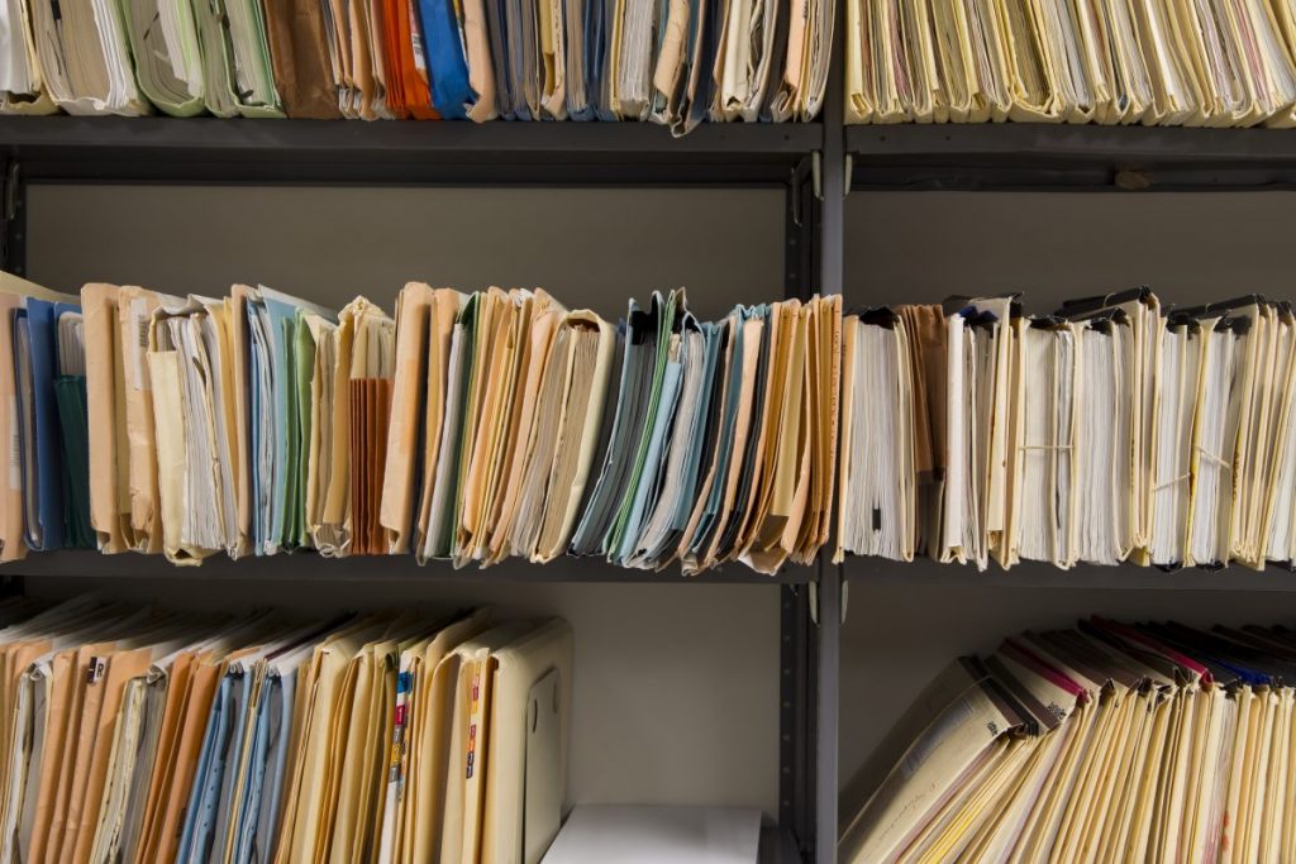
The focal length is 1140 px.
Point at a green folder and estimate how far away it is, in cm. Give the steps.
Pixel: (74, 461)
Opposite edges: (70, 376), (79, 548)
Span in pixels = √((79 - 70)² + (548 - 376)²) = 172 px
True span ≈ 15.9 cm
Depth = focal length · true span / span in pixels = 1140 · 15.9 / 172 = 105.4 cm
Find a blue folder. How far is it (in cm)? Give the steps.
Pixel: (39, 424)
Opposite edges: (37, 300), (42, 550)
Span in pixels = √((42 - 37)² + (550 - 300)²) = 250 px
True span ≈ 23.1 cm
Depth = focal length · true span / span in pixels = 1140 · 23.1 / 250 = 105.3 cm
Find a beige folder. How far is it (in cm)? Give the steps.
Pixel: (496, 411)
Opposite edges: (463, 563), (523, 291)
Span in pixels = √((523 - 463)² + (563 - 291)²) = 279 px
True span ≈ 24.4 cm
Depth = focal length · true span / span in pixels = 1140 · 24.4 / 279 = 99.7 cm
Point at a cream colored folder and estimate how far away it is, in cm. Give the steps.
Pixel: (784, 453)
Opposite edges: (767, 573), (804, 306)
Span in pixels = √((804 - 767)² + (573 - 306)²) = 270 px
True span ≈ 23.2 cm
Depth = focal length · true span / span in pixels = 1140 · 23.2 / 270 = 98.0 cm
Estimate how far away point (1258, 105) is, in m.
1.002
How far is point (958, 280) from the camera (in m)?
1.306
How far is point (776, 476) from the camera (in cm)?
97.4
